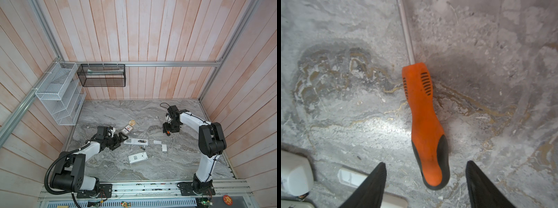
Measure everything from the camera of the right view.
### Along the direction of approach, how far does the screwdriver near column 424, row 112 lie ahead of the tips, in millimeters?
14 mm

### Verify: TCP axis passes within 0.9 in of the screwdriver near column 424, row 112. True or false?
false

